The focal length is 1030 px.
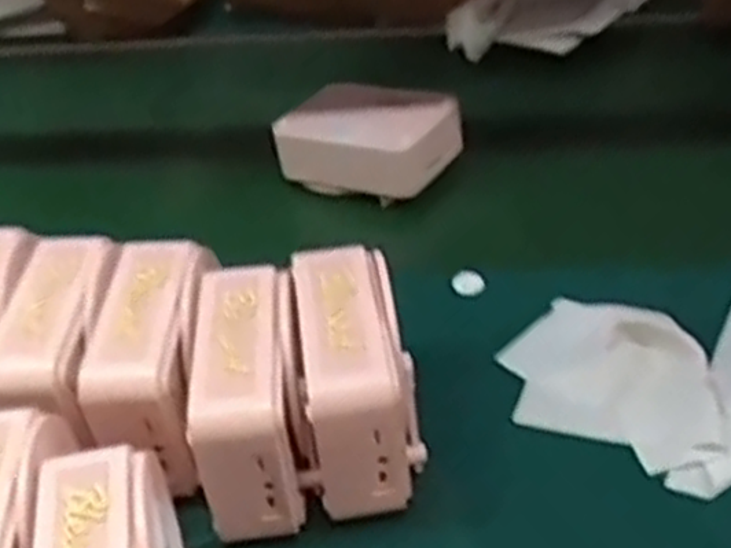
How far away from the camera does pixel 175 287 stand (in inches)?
22.04

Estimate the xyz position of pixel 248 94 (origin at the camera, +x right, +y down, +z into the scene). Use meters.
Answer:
(-0.122, -0.187, 1.078)

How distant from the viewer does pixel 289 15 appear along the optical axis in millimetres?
1056

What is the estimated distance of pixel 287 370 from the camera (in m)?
0.51

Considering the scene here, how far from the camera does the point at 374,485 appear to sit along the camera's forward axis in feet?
1.70

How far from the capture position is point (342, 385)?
0.49 metres

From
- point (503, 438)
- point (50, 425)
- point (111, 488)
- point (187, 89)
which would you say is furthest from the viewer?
point (187, 89)

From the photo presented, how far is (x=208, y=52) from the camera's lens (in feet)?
3.55

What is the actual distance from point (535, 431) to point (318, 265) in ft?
0.50

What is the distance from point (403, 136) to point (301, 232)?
0.521ft

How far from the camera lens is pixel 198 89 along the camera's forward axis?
111.4 cm

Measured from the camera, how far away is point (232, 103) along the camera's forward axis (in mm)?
1098

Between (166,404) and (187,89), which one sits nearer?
(166,404)

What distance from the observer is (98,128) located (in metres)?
1.23

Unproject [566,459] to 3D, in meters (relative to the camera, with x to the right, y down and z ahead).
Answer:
(0.109, 0.101, 0.552)

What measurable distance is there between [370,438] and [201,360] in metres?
0.09

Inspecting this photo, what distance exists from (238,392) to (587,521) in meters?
0.19

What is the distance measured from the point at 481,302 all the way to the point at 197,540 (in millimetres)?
255

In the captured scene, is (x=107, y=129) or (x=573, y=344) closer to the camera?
(x=573, y=344)

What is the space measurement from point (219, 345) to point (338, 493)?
0.316ft

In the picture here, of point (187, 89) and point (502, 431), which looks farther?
point (187, 89)

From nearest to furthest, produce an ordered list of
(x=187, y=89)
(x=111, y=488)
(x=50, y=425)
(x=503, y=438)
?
(x=111, y=488) < (x=50, y=425) < (x=503, y=438) < (x=187, y=89)

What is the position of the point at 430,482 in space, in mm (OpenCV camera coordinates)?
(35, 113, 550)
